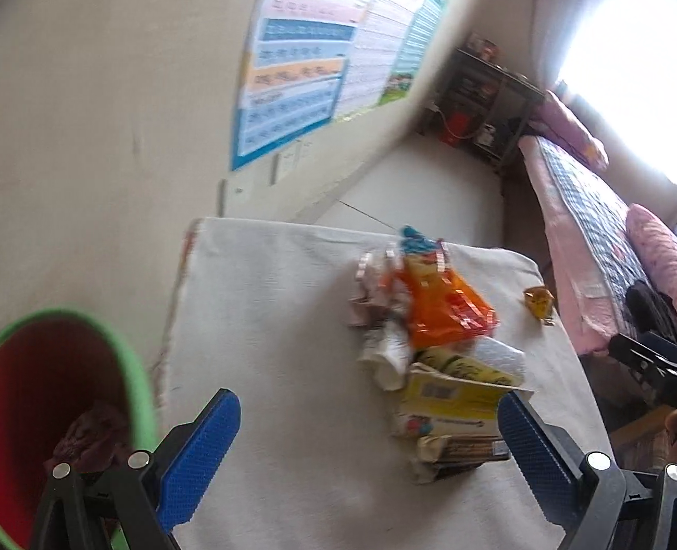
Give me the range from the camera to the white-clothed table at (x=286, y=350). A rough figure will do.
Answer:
~0.29 meters.
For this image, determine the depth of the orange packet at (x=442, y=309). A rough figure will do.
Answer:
~0.28 meters.
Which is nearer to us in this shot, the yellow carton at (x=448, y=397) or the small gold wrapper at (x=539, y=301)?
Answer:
The yellow carton.
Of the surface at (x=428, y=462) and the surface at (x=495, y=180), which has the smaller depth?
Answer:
The surface at (x=428, y=462).
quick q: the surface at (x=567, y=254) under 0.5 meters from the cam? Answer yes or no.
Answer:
No.
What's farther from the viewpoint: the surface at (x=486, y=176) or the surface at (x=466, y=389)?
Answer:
The surface at (x=486, y=176).
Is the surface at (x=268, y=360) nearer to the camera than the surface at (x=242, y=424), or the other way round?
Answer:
The surface at (x=242, y=424).
